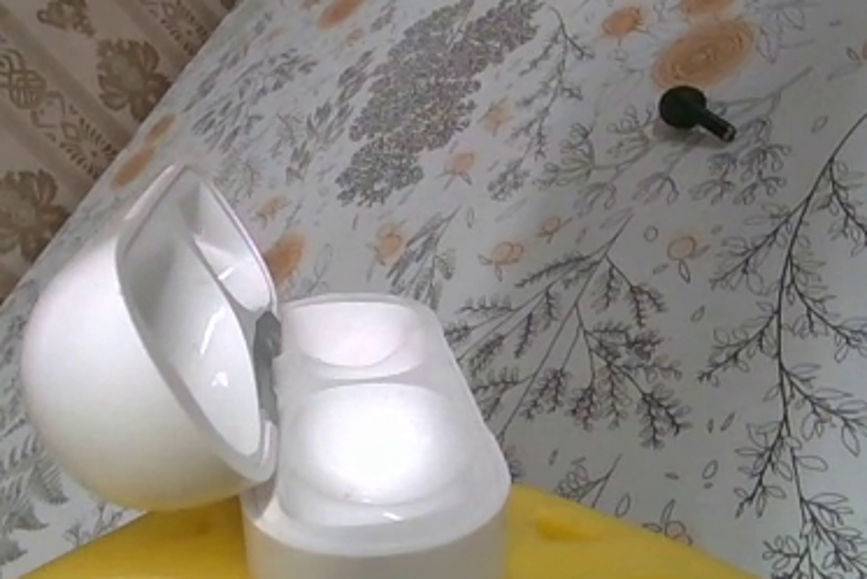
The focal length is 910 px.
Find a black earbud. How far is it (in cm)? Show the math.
Position in the image: (682, 108)
Endpoints: (661, 102), (724, 118)
Span in the image = sqrt((724 - 661)^2 + (118 - 102)^2) = 65 px
Actual span: about 2.3 cm
Distance = focal length * actual span / span in the image = 910 * 2.3 / 65 = 32.2 cm
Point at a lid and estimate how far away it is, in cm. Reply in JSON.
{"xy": [112, 387], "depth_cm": 6.2}
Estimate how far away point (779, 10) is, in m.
0.333
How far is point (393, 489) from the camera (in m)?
0.068
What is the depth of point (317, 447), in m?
0.074
